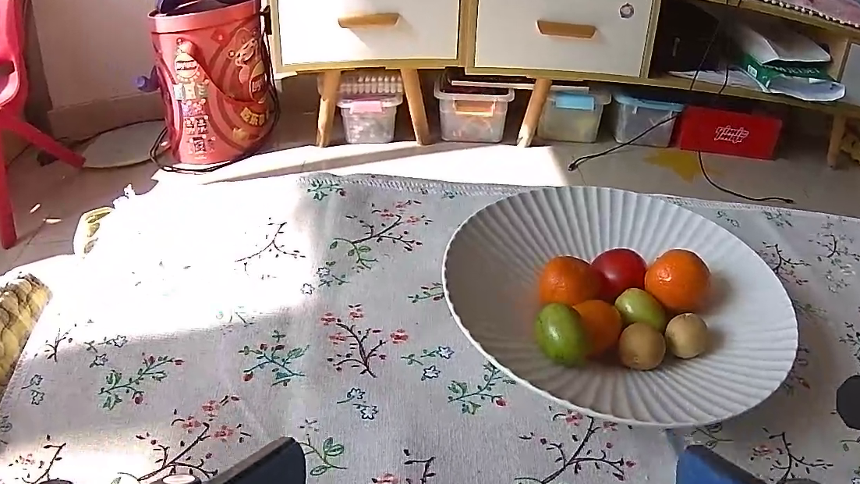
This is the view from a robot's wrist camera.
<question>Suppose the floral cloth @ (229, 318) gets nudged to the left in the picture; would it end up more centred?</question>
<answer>no</answer>
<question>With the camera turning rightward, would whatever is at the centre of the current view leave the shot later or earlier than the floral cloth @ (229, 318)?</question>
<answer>later</answer>
